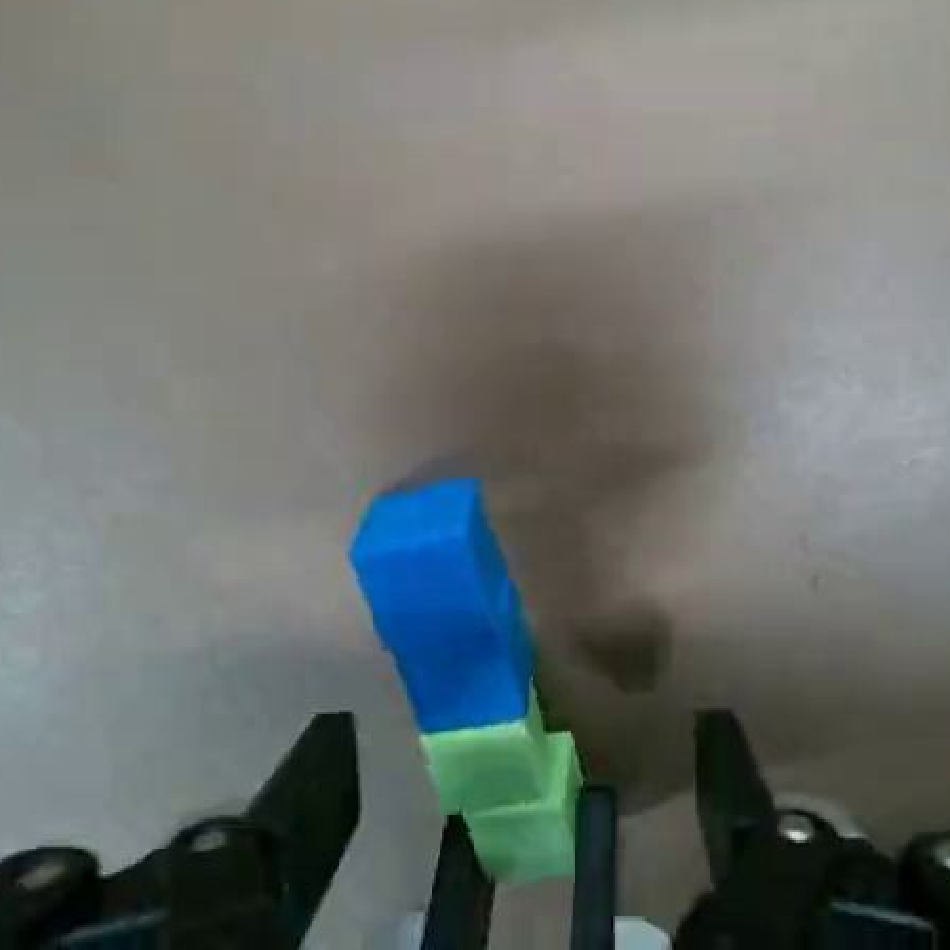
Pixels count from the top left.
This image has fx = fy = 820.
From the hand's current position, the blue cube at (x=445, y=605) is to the left.
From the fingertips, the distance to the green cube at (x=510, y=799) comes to 2.1 centimeters.
